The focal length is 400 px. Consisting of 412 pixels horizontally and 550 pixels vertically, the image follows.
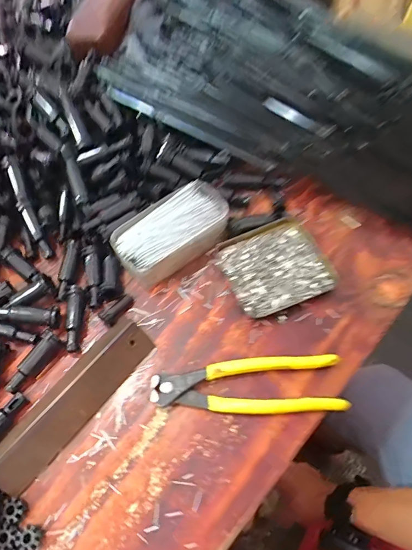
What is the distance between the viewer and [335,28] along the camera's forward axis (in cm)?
48.0

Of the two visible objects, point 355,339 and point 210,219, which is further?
point 210,219

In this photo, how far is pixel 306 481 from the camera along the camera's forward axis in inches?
22.16

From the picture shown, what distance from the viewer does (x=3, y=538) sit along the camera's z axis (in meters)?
0.293

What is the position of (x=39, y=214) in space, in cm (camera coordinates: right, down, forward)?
(-18.2, -6.5, 43.8)

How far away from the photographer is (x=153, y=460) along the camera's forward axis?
328 mm

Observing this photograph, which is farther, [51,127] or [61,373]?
[51,127]

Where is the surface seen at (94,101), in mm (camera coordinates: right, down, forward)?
(-131, -200, 480)

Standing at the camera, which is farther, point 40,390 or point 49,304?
point 49,304

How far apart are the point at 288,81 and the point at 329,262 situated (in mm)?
217

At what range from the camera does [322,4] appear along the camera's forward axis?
0.481 meters

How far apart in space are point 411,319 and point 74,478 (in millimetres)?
945

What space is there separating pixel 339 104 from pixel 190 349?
0.992 ft

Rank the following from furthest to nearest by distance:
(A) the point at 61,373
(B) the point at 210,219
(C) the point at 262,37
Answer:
(C) the point at 262,37
(B) the point at 210,219
(A) the point at 61,373

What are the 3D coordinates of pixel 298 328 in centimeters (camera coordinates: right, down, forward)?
(8.9, 5.2, 38.4)

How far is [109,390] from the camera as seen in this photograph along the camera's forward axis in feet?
1.179

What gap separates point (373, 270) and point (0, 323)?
378 millimetres

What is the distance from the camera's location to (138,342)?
37.3cm

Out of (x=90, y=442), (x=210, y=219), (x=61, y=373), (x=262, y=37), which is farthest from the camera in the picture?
(x=262, y=37)

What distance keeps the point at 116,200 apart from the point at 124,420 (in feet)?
0.756

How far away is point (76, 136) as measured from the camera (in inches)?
18.01

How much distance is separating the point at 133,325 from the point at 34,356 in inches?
3.82

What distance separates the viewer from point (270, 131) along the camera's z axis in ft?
1.499
